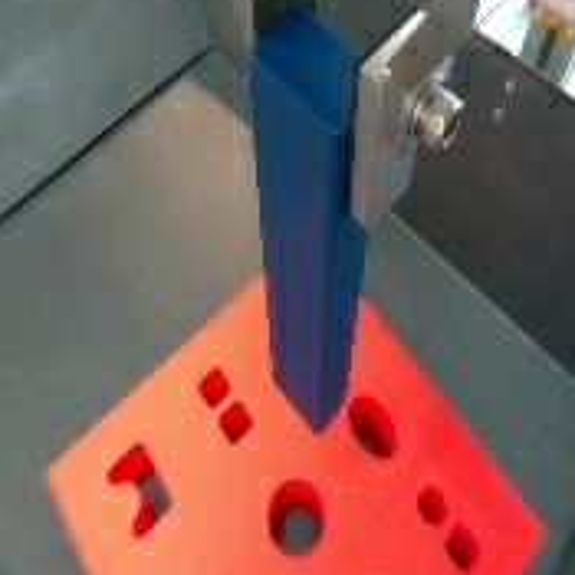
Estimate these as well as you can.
- closest to lens, the spot at (343, 96) or the spot at (156, 215): spot at (343, 96)
- the spot at (340, 179) or the spot at (336, 547) in front: spot at (340, 179)
- distance the spot at (165, 537) to the spot at (343, 96) (mm): 270
- depth at the spot at (484, 501) (mm): 335
- the spot at (290, 129) vs the spot at (165, 537) farther: spot at (165, 537)
- measured distance the spot at (156, 215) to the spot at (484, 501) (mm): 333
- distance from the spot at (290, 129) to the spot at (336, 547) (mm): 247
